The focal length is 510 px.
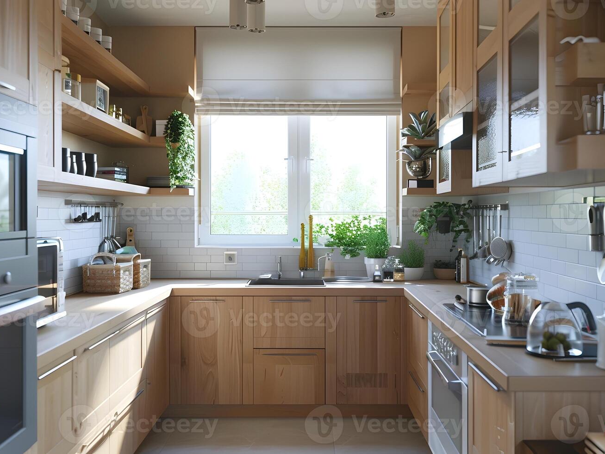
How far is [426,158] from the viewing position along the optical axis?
365 centimetres

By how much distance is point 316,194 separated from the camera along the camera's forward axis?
411cm

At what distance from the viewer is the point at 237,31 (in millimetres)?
3946

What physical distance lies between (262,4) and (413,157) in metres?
1.75

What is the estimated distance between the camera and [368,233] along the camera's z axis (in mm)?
3871

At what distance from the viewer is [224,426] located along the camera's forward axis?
3.30 meters

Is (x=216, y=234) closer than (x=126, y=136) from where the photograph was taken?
No

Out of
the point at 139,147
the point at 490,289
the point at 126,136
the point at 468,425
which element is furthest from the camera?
the point at 139,147

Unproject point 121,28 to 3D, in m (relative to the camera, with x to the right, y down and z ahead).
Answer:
(-1.39, -1.53, 3.87)

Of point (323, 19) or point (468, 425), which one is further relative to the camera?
point (323, 19)

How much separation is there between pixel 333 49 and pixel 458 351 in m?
2.66

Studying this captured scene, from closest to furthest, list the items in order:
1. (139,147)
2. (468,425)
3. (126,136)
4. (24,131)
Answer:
(24,131) → (468,425) → (126,136) → (139,147)

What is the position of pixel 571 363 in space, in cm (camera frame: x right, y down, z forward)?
(86, 44, 164)

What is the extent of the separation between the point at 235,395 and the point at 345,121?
87.9 inches

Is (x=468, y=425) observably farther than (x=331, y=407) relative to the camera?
No

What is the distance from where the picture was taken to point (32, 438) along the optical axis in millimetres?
1590

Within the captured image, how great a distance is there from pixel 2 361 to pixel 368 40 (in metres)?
3.39

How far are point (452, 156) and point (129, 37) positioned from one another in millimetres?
2609

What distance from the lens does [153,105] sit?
3.88 m

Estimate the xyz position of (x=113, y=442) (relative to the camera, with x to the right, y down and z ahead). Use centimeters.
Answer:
(-93, 106, 248)

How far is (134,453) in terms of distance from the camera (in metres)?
2.91

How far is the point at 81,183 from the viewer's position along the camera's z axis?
2507mm

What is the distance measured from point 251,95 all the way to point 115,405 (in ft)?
8.01
